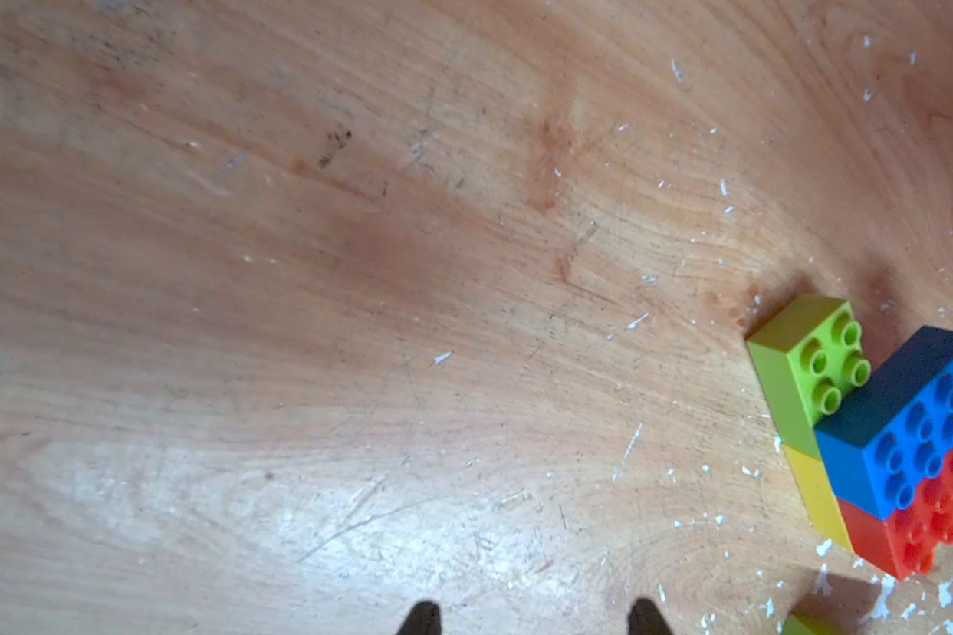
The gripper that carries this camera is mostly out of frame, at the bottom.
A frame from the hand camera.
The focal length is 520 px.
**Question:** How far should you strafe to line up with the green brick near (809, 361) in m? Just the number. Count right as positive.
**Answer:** +0.093

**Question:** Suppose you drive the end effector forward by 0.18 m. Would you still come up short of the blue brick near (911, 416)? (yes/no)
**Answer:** No

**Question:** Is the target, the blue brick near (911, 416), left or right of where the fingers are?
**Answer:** right

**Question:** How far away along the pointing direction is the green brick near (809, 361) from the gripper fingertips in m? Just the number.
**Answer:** 0.090

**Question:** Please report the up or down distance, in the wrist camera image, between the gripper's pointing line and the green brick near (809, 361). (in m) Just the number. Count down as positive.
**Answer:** -0.003

